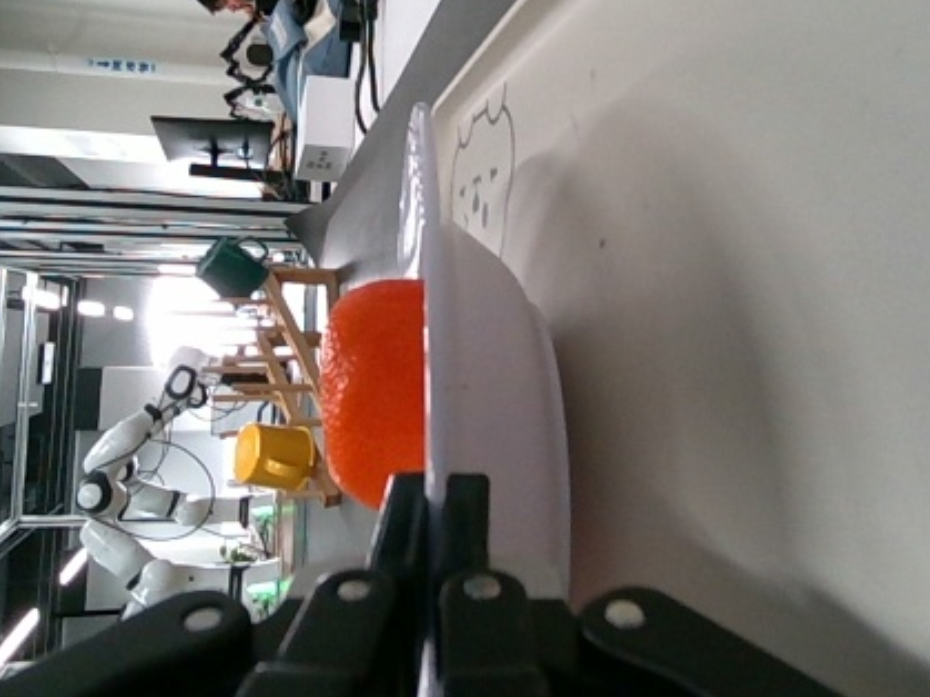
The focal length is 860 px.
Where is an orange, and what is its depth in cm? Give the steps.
Position in the image: (371, 347)
Edge pixels: (371, 283), (371, 507)
Apparent size = 507 - 283 = 224 px
Actual size ≈ 6.0 cm
Depth = focal length * actual size / apparent size = 860 * 6.0 / 224 = 23.0 cm
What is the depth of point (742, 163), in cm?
16.4
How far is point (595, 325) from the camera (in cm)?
23.0
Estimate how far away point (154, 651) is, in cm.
10.3
